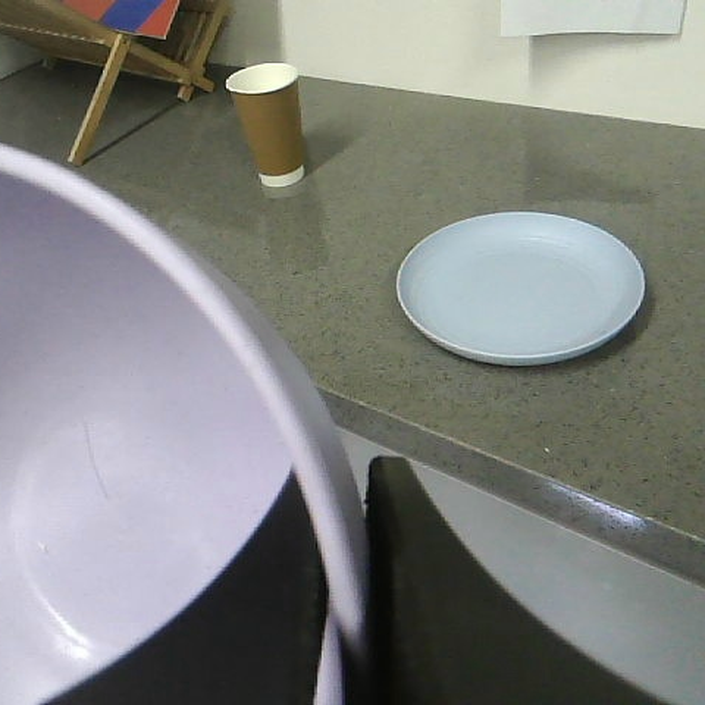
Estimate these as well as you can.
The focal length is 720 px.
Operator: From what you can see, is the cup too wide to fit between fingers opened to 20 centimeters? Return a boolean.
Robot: false
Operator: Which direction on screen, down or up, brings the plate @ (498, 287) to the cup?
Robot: up
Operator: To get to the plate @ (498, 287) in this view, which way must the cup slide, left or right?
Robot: right
